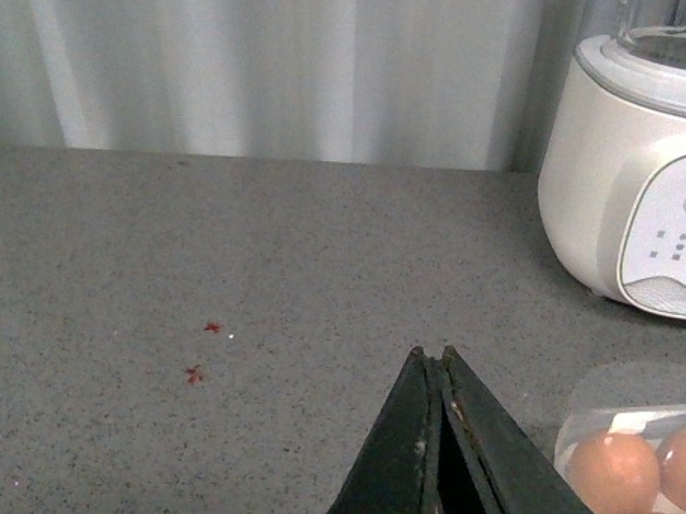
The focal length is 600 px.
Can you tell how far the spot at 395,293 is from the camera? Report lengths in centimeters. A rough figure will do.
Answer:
47cm.
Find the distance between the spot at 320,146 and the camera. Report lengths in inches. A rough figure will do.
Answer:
26in.
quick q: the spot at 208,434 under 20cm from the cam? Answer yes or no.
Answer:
No.
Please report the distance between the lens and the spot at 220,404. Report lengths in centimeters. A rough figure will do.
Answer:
37cm.
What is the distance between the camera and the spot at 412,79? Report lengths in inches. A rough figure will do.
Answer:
24in.
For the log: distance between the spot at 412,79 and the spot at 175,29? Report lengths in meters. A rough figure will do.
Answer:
0.24m.
